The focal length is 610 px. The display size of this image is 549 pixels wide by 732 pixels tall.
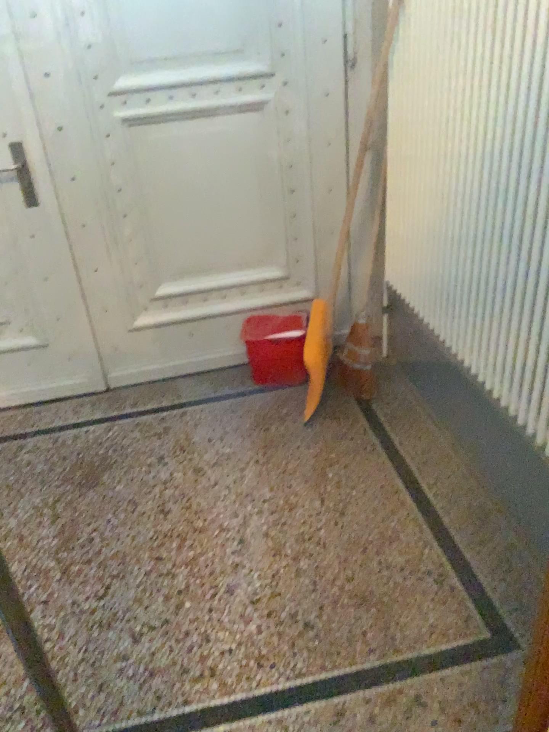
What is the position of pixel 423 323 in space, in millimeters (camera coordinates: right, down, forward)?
(588, -137, 2395)

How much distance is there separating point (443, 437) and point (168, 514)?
3.47ft

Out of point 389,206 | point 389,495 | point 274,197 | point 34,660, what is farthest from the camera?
point 389,206

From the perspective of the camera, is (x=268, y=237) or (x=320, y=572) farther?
(x=320, y=572)

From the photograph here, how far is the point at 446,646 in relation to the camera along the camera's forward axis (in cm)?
160

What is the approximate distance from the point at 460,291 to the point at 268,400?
3.11ft

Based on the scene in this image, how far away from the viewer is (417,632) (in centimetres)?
164

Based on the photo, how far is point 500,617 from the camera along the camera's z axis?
5.43 ft

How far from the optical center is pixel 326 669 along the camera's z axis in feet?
5.17

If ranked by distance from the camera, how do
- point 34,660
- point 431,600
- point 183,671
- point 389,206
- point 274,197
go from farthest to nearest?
point 389,206
point 431,600
point 183,671
point 274,197
point 34,660

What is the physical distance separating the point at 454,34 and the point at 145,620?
186 centimetres

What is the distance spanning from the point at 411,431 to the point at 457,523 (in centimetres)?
49

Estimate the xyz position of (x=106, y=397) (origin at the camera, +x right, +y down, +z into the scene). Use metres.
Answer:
(-0.72, 0.17, 2.64)

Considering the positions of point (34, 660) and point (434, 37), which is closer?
point (34, 660)

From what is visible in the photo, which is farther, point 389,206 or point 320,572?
point 389,206

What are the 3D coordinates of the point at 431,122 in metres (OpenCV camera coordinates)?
(0.51, -0.75, 1.96)

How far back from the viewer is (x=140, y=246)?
1.06m

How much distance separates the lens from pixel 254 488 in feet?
6.82

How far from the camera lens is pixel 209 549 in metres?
2.00

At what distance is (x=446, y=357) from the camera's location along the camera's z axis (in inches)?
90.4

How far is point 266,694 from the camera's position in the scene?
5.00 ft

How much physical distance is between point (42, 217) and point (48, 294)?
0.12 metres

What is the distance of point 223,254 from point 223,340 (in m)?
0.52
